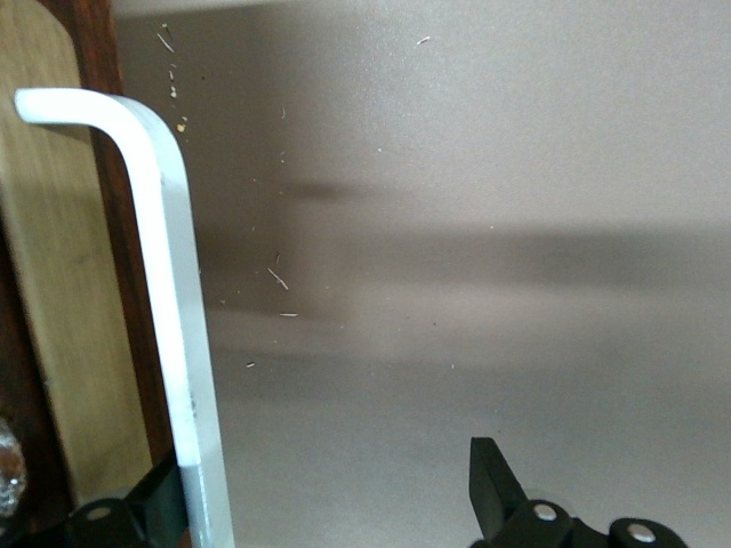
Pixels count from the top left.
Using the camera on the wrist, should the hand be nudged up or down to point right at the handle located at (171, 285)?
up

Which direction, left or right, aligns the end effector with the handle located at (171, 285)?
left

